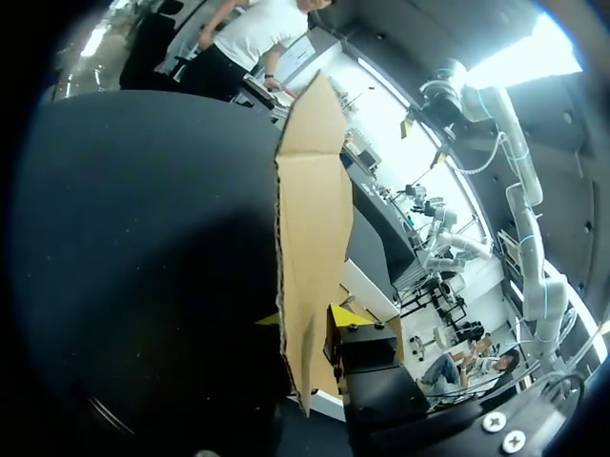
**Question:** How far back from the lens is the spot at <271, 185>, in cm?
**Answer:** 34.1

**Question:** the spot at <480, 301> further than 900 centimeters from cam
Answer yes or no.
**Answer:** no

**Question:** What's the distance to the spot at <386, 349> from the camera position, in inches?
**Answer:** 2.6

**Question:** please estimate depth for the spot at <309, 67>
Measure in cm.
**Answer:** 311.0

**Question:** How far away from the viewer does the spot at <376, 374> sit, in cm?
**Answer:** 5.6

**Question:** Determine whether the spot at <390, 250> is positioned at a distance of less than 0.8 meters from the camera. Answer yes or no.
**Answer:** no

